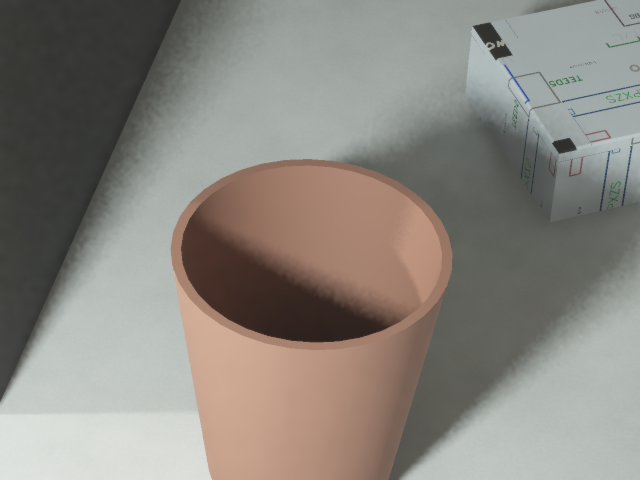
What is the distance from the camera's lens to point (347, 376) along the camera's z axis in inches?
29.97

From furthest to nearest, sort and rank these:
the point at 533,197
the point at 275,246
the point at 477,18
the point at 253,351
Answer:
1. the point at 477,18
2. the point at 533,197
3. the point at 275,246
4. the point at 253,351

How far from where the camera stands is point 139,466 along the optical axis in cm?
83.4

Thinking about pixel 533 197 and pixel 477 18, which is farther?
pixel 477 18

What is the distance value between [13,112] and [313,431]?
0.131 metres

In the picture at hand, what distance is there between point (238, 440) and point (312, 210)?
75 mm

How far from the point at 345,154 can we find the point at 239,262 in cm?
13.9

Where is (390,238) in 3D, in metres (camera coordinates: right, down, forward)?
(0.021, 0.000, 0.810)

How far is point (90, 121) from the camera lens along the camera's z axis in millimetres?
901

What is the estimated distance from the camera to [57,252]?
0.890m

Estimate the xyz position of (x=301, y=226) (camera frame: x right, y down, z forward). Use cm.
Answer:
(-0.6, -0.4, 81.9)

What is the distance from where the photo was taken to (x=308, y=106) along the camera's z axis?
0.966 metres

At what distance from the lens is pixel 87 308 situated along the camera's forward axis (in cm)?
88.5

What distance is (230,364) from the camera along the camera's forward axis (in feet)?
2.515

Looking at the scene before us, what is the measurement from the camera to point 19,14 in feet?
2.585

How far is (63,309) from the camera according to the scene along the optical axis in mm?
884

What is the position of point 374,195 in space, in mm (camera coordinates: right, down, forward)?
(16, -13, 807)

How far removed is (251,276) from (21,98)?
3.47 inches

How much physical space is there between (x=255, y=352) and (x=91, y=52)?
169mm

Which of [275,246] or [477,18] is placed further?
[477,18]

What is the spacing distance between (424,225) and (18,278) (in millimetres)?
136

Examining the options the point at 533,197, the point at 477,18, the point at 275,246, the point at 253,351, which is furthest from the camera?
the point at 477,18
